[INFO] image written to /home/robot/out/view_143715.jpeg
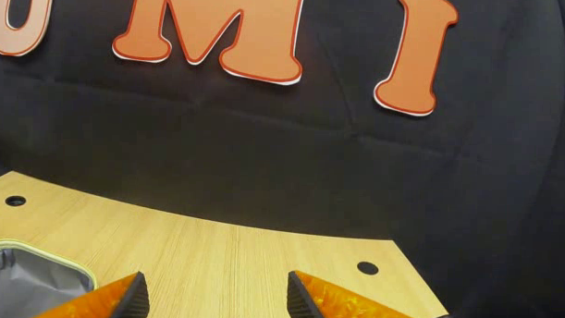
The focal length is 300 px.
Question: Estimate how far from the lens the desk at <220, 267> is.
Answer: The image puts the desk at <220, 267> at a depth of 52.2 cm.

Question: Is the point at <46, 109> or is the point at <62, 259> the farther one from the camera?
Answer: From the camera's viewpoint, the farther of the point at <46, 109> and the point at <62, 259> is the point at <46, 109>.

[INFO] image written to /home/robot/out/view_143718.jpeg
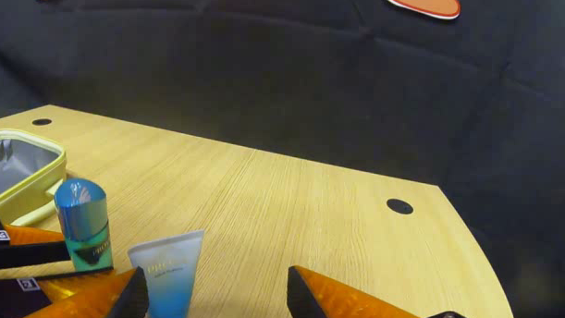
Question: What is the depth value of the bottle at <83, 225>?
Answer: From the viewpoint of this photo, the bottle at <83, 225> is 15.8 cm away.

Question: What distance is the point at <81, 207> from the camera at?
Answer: In camera coordinates, the point at <81, 207> has a depth of 15.4 cm.

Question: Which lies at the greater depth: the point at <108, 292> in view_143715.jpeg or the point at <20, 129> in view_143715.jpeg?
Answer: Comparing the point at <20, 129> in view_143715.jpeg and the point at <108, 292> in view_143715.jpeg, the more distant object is the point at <20, 129> in view_143715.jpeg.

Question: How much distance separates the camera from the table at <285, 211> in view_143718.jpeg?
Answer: The camera is separated from the table at <285, 211> in view_143718.jpeg by 43.8 cm.

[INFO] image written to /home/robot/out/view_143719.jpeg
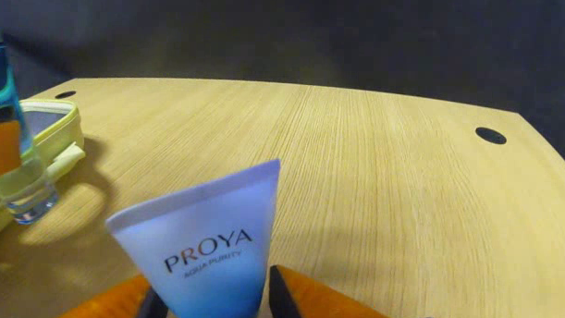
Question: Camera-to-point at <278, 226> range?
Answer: Seen from the camera, the point at <278, 226> lies at a depth of 23.8 cm.

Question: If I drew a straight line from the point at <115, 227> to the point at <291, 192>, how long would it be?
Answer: The distance separating the point at <115, 227> and the point at <291, 192> is roughly 20.9 cm.

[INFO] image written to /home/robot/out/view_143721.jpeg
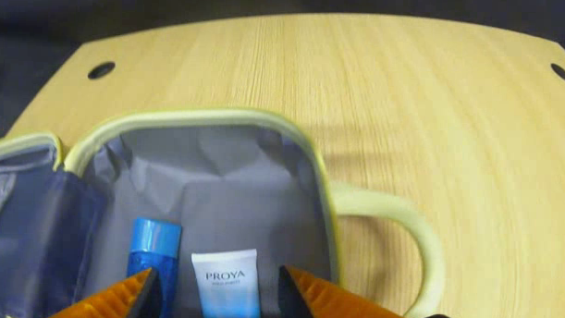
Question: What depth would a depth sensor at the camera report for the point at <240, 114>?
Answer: Relative to the camera, the point at <240, 114> sits at a depth of 22.8 cm.

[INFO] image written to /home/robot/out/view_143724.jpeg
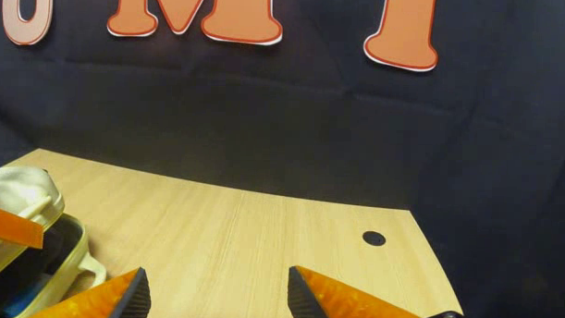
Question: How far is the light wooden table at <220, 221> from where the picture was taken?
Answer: In camera coordinates, the light wooden table at <220, 221> has a depth of 57.8 cm.

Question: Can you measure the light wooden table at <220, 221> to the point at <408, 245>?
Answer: The segment joining the light wooden table at <220, 221> and the point at <408, 245> has a length of 40.9 cm.

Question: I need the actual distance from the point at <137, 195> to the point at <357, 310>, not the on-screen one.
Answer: Measured point to point, the point at <137, 195> and the point at <357, 310> are 61.2 cm apart.

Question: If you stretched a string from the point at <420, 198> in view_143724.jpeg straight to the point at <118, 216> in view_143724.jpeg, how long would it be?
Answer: The real-world distance between the point at <420, 198> in view_143724.jpeg and the point at <118, 216> in view_143724.jpeg is approximately 67.9 cm.

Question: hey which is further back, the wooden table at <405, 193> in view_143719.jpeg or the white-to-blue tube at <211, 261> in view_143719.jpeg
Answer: For the wooden table at <405, 193> in view_143719.jpeg versus the white-to-blue tube at <211, 261> in view_143719.jpeg, the deeper object is the wooden table.

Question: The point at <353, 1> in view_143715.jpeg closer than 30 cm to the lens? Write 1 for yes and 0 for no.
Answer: 0

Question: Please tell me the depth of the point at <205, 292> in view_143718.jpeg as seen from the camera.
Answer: Measured from the camera, the point at <205, 292> in view_143718.jpeg is 26.6 cm away.

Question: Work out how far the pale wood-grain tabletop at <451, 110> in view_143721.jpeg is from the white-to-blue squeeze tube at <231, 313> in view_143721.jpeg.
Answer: The direct distance between the pale wood-grain tabletop at <451, 110> in view_143721.jpeg and the white-to-blue squeeze tube at <231, 313> in view_143721.jpeg works out to 33.2 cm.

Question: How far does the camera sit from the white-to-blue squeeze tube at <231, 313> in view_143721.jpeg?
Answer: Along the camera's viewing axis, the white-to-blue squeeze tube at <231, 313> in view_143721.jpeg is 16.1 cm out.

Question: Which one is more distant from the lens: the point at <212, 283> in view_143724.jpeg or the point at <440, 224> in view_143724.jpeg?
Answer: Of the two, the point at <212, 283> in view_143724.jpeg and the point at <440, 224> in view_143724.jpeg, the farther is the point at <440, 224> in view_143724.jpeg.

